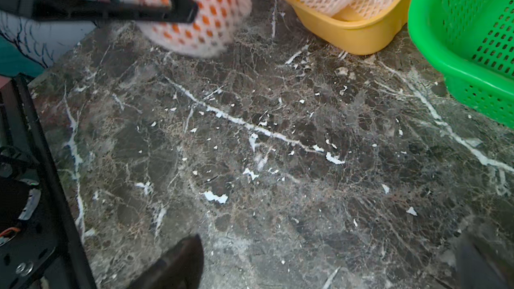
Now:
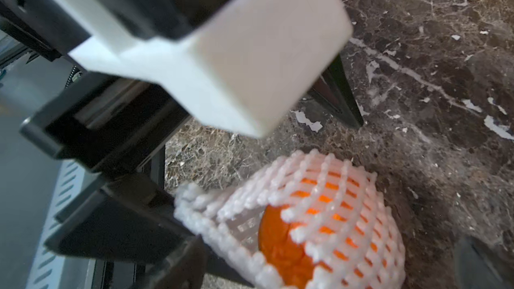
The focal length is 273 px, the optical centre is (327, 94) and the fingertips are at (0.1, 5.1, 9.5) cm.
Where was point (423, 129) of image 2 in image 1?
[294, 174]
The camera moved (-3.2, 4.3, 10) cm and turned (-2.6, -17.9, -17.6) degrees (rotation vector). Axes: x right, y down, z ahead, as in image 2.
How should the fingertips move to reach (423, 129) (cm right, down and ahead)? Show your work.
In image 1: (294, 174)
Lens distortion: small
Corrected for the turn = (294, 174) rotated by (2.6, 17.9, 17.6) degrees = (358, 160)
Disparity in x = 358 - 423 = -65 px
Pixels from centre = 358 - 327 = 31 px
Depth = (focal length · move right - pixels from centre · move ahead) / disparity = (273 · (-3.2) - 31 · 10) / (-65) = (-873.6 - 310) / (-65) = -1183.6 / (-65) = 18.2 cm
Right of the camera = (x - centre x) · depth / focal length = (423 - 327) · 18.2 / 273 = 6.4 cm
Down from the camera = (y - centre y) · depth / focal length = (129 - 94) · 18.2 / 273 = 2.3 cm
Offset = (right, down, depth) - fingertips = (6.4, 2.3, 18.2) - (0.1, 5.1, 9.5) = (6.3, -2.8, 8.7) cm
If I closed now, would that point be between the fingertips? no
